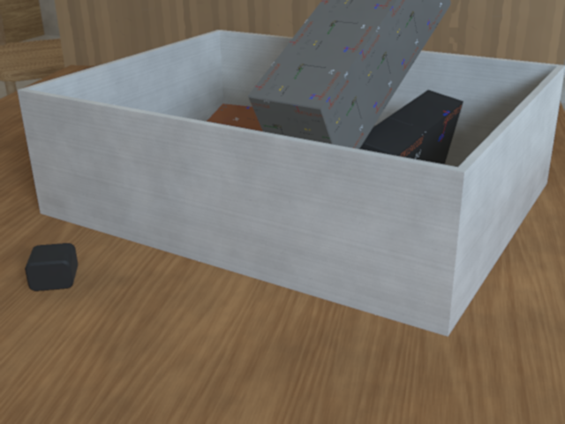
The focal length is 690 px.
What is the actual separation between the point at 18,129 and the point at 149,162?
0.412 metres

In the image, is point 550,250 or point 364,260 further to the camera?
point 550,250

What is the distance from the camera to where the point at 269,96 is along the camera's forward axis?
513 mm

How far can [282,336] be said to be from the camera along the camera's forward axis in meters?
0.475

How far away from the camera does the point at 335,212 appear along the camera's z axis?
48.0cm

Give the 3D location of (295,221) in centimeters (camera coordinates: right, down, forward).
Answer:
(0.9, 0.7, 50.2)

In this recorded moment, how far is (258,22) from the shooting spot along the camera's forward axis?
1.097 metres

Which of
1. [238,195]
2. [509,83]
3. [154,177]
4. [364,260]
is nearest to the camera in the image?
[364,260]

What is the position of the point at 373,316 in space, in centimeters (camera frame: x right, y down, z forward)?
(6.5, 7.4, 49.4)

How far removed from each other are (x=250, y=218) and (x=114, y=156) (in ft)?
0.448

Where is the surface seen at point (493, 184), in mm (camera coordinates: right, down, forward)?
(151, -20, 495)

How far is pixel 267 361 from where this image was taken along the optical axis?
450mm

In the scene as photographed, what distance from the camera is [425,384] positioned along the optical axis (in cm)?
42.6

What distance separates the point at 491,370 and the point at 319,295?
0.137 m

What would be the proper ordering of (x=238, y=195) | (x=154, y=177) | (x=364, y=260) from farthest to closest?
(x=154, y=177)
(x=238, y=195)
(x=364, y=260)

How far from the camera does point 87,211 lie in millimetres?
622

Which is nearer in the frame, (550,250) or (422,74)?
(550,250)

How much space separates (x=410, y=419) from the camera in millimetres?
399

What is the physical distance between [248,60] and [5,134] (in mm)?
322

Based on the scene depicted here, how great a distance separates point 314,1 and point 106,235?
60.0 centimetres

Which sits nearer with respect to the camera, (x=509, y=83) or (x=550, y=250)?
(x=550, y=250)

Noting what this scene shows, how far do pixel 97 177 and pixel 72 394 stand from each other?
0.225 meters

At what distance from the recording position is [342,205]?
0.475 metres
